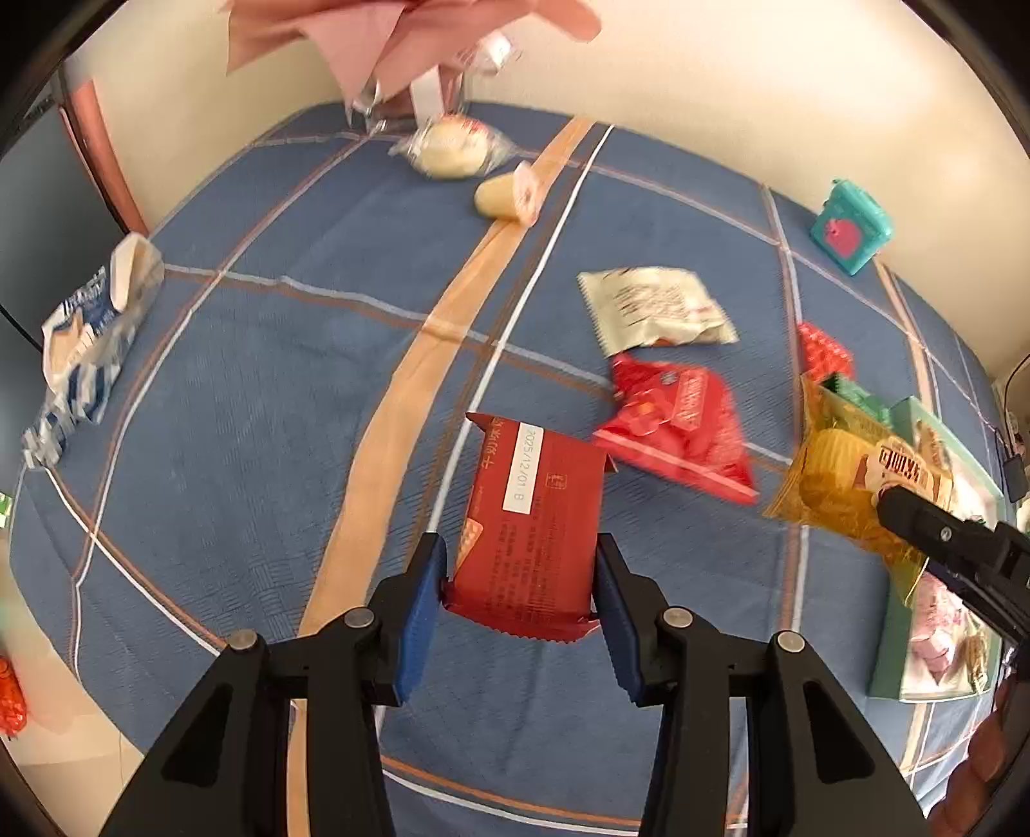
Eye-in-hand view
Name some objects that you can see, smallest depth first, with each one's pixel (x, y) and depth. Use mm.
- white snack packet: [651, 306], 206 mm
- beige cylindrical object: [514, 196], 223 mm
- white snack packet: [449, 146], 236 mm

